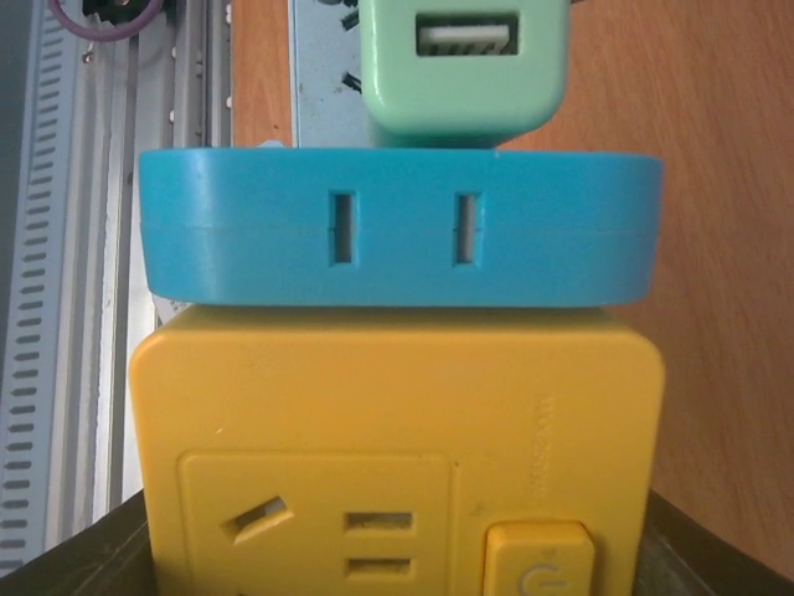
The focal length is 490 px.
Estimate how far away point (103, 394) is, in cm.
29.4
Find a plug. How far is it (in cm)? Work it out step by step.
Pixel: (462, 73)
Opposite edges: (362, 73), (566, 73)
Apparent size = 566 − 362 = 204 px
True size ≈ 2.5 cm
Distance = focal length × true size ÷ apparent size = 490 × 2.5 ÷ 204 = 6.0 cm
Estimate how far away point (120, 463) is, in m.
0.28
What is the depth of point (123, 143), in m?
0.33
